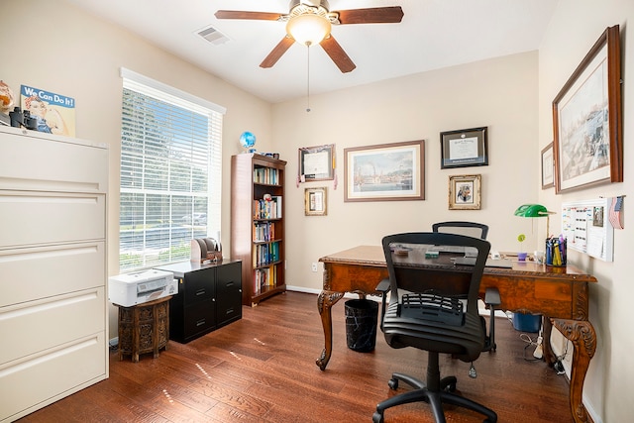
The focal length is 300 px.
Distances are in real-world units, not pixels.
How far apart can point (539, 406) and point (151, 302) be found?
2.72 m

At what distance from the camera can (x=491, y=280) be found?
1.68 m

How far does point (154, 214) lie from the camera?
9.75ft

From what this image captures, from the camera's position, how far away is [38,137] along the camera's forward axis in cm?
174

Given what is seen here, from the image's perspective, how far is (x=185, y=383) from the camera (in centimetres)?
199

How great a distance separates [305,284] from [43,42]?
143 inches

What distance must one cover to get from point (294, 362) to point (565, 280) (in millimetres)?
1814

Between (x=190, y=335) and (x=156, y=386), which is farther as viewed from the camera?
(x=190, y=335)

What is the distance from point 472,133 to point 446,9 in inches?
53.6

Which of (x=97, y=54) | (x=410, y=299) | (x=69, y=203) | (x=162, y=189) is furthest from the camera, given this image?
(x=162, y=189)

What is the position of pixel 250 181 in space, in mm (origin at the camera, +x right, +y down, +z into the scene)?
(-826, -367, 3674)

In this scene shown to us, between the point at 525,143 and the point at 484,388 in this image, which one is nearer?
the point at 484,388

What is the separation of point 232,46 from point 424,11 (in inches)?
71.5

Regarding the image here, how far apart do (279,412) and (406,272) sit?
3.53 feet

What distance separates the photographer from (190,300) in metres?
2.67

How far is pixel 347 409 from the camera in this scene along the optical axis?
5.65 ft

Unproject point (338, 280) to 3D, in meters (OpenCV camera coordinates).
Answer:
(0.15, 0.49, 2.11)

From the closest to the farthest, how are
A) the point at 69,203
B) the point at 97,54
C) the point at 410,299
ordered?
the point at 410,299 → the point at 69,203 → the point at 97,54

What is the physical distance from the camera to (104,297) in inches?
80.9

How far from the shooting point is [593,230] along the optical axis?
1.57 meters

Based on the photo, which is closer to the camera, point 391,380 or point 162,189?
point 391,380

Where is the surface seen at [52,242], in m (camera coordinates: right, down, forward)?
(-1.61, 0.19, 1.80)

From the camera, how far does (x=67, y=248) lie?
6.16 ft
